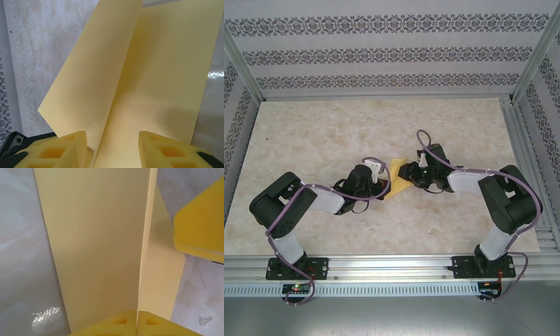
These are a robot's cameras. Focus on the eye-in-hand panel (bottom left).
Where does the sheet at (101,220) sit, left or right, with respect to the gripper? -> Left
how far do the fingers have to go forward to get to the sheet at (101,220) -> 5.9 cm
